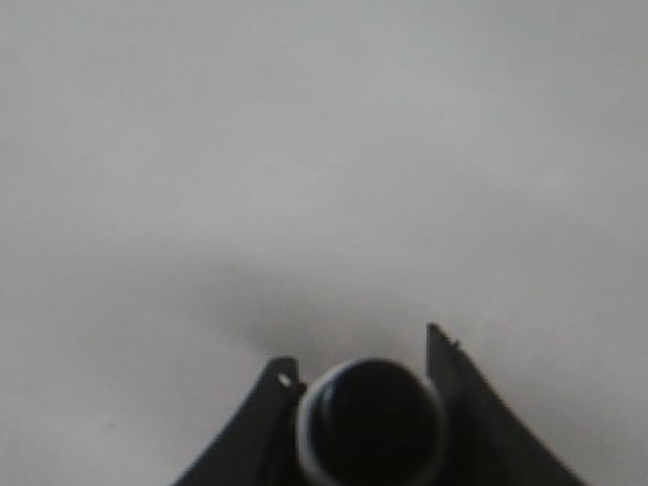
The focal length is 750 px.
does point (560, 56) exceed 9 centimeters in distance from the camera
Yep
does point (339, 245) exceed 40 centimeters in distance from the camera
Nope
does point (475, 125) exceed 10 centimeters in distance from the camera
Yep
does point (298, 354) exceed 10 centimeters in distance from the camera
Yep
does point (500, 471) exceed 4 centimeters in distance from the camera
Yep
